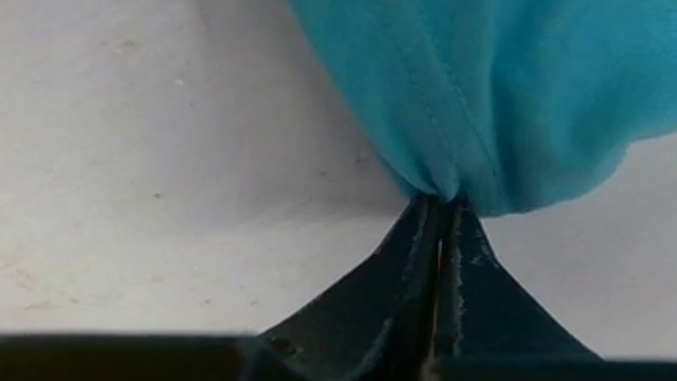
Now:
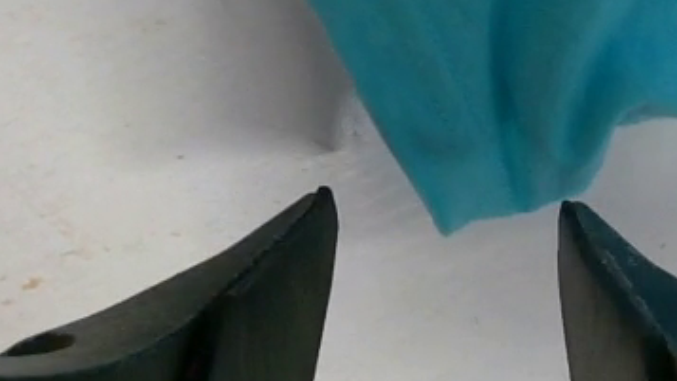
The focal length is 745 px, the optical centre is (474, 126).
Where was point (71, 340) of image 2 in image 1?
on the gripper
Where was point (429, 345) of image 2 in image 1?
out of view
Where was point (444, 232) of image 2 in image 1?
hidden
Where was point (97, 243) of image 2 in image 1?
[64, 295]
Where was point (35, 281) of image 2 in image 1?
out of view
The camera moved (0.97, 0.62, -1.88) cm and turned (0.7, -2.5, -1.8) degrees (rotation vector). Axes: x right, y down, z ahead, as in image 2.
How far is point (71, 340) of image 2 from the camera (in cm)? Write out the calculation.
Same point in image 1: it moves with the camera, so can't triangulate
Depth by eye ~ 7.5 cm
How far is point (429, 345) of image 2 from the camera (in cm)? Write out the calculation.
Same point in image 1: out of view, so can't triangulate
Depth by eye ~ 20.6 cm
